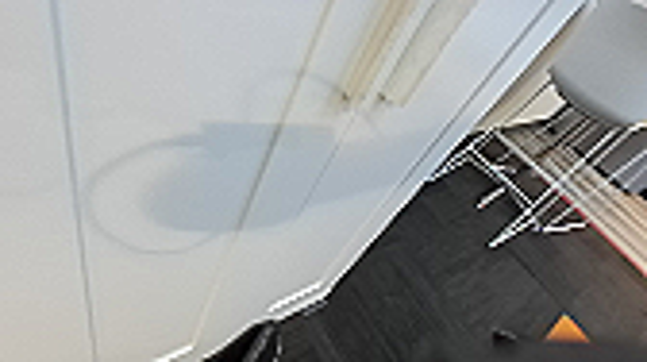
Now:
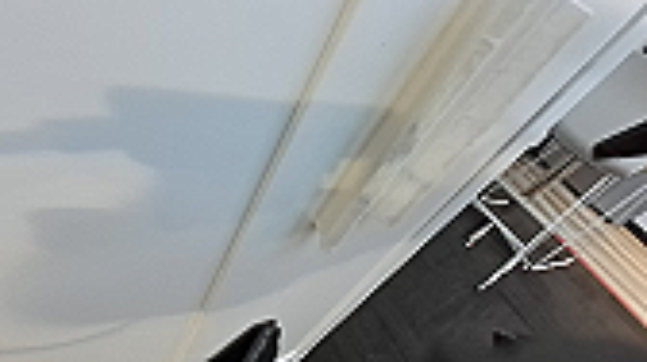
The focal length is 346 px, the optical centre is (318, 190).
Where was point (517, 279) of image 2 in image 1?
[529, 239]
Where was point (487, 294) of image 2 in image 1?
[497, 251]
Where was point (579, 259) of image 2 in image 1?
[591, 224]
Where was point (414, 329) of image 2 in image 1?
[427, 277]
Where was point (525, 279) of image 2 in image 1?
[536, 240]
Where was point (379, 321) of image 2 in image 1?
[394, 270]
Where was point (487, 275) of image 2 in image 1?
[496, 233]
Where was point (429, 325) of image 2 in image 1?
[441, 275]
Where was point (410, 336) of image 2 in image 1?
[423, 284]
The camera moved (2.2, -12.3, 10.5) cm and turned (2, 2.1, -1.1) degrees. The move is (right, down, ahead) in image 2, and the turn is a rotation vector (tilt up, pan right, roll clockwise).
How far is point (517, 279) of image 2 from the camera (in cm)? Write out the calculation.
Same point in image 1: (529, 239)
Lens distortion: small
Without the rotation = (529, 239) rotated by (-2, -2.1, 1.1) degrees = (512, 254)
Shift in y = 254 - 279 = -25 px
Pixels from centre = 254 - 190 = 64 px
Depth = (focal length · move down - pixels from centre · move ahead) / shift = (346 · (-12.3) - 64 · 10.5) / (-25) = (-4255.8 - 672) / (-25) = -4927.8 / (-25) = 197.1 cm
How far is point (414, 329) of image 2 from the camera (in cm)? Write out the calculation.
Same point in image 1: (427, 277)
Lens distortion: small
Without the rotation = (427, 277) rotated by (-2, -2.1, 1.1) degrees = (412, 291)
Shift in y = 291 - 329 = -38 px
Pixels from centre = 291 - 190 = 101 px
Depth = (focal length · move down - pixels from centre · move ahead) / shift = (346 · (-12.3) - 101 · 10.5) / (-38) = (-4255.8 - 1060.5) / (-38) = -5316.3 / (-38) = 139.9 cm
